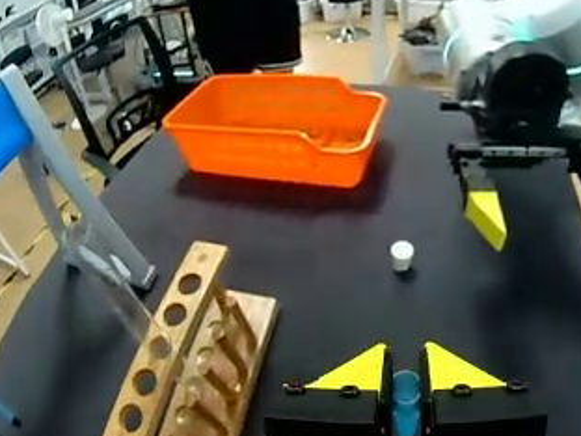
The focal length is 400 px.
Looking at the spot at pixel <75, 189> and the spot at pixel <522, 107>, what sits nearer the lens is the spot at pixel <522, 107>.
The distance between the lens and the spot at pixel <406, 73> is 90.3 inches.
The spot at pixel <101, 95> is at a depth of 116.0 inches.
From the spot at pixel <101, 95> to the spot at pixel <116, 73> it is 21.2 inches.
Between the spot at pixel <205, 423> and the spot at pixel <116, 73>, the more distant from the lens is the spot at pixel <116, 73>.
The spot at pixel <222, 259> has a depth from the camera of 13.2 inches.
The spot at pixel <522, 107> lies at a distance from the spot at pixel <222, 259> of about 11.3 inches.
